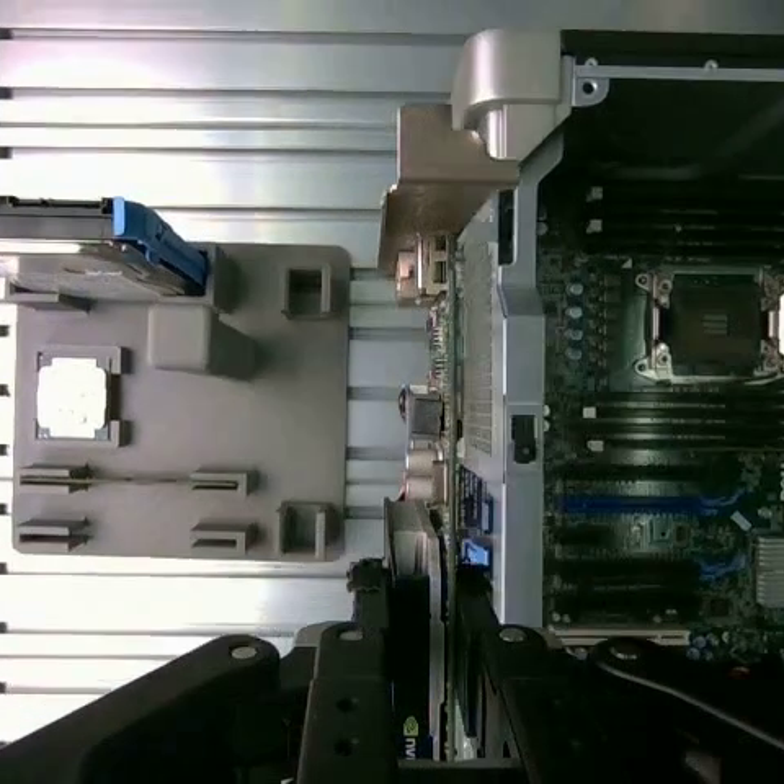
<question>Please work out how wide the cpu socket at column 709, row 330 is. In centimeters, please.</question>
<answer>8 centimeters</answer>
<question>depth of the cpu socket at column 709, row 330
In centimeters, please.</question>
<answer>About 41 centimeters.</answer>
